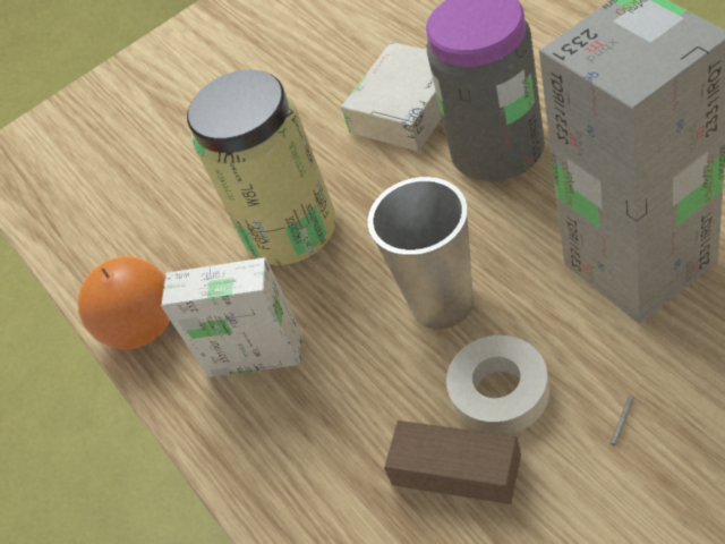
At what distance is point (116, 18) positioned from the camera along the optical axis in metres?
2.24

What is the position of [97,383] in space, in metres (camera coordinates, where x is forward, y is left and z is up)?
(1.622, 0.425, -0.179)

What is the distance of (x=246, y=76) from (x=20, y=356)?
112.9 cm

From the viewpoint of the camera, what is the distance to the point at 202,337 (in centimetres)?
70.1

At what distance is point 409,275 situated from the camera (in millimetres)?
665

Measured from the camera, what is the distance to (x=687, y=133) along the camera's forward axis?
57.8 cm

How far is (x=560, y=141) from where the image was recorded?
2.036 feet

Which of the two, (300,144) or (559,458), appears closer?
(559,458)

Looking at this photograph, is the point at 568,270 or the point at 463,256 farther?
the point at 568,270

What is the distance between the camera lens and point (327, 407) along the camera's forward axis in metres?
0.70

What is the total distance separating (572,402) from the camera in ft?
2.17

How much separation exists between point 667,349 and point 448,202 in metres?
0.17

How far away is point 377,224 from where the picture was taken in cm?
67.4

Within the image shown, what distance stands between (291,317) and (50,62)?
167.5 cm

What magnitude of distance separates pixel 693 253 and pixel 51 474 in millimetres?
1153

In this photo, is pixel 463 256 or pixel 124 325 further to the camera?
pixel 124 325

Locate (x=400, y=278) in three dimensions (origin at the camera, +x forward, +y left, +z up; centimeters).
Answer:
(67.5, -2.5, -0.4)

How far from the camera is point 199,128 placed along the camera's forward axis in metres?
0.70

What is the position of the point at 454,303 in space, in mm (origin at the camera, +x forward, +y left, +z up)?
(697, -64, -22)

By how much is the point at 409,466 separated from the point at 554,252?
206 millimetres

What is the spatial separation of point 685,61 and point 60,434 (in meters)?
1.27
